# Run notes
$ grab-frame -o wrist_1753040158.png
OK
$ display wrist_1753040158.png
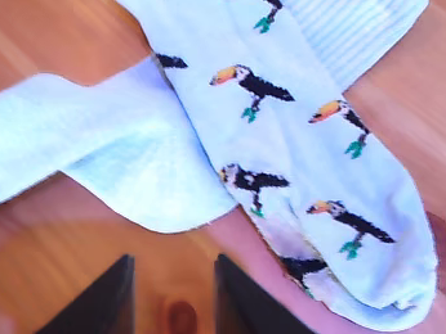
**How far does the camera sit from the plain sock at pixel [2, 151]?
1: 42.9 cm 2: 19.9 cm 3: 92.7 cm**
2: 19.9 cm

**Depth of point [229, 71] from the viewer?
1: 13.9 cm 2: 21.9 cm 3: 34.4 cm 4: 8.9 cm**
2: 21.9 cm

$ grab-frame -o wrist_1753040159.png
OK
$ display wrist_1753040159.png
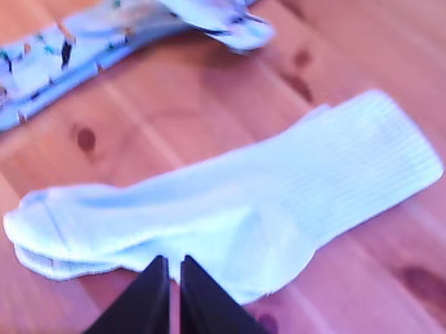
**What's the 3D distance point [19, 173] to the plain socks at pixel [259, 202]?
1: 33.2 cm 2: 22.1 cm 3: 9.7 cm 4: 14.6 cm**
4: 14.6 cm

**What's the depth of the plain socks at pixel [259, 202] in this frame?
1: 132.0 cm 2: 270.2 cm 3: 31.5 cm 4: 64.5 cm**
3: 31.5 cm

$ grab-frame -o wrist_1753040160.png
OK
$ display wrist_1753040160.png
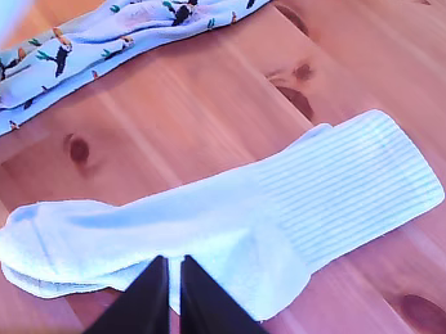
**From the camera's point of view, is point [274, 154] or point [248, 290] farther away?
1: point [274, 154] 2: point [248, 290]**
1: point [274, 154]

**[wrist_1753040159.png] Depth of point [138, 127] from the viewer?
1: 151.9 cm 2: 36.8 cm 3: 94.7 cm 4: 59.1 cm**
2: 36.8 cm

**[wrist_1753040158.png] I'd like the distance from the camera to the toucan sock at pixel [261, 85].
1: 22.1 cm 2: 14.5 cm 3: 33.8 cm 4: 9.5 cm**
1: 22.1 cm

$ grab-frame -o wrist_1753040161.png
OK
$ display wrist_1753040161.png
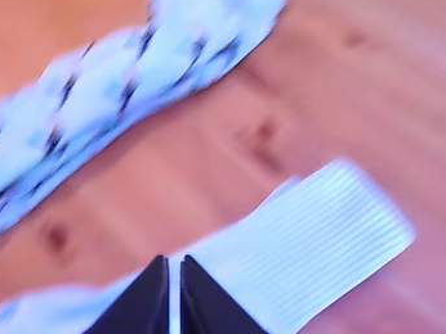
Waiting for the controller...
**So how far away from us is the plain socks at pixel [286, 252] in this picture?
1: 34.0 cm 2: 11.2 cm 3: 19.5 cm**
1: 34.0 cm

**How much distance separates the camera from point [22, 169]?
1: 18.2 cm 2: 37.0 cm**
2: 37.0 cm

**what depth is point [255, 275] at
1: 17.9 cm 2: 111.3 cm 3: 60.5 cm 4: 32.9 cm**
4: 32.9 cm

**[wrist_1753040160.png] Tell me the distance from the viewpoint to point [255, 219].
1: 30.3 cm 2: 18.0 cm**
1: 30.3 cm

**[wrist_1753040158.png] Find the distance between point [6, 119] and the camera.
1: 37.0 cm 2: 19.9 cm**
2: 19.9 cm

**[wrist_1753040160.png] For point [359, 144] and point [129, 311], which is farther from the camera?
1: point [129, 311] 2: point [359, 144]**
2: point [359, 144]

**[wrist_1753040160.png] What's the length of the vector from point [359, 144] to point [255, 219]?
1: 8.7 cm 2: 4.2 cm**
1: 8.7 cm

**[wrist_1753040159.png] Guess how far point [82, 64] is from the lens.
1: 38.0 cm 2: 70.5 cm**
1: 38.0 cm

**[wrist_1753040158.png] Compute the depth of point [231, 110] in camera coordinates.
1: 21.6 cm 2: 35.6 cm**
1: 21.6 cm

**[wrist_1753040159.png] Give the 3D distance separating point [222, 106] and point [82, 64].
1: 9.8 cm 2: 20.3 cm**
1: 9.8 cm

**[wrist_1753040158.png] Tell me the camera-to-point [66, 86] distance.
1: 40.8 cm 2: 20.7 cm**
2: 20.7 cm

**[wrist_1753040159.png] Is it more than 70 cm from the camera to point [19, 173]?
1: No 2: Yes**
1: No

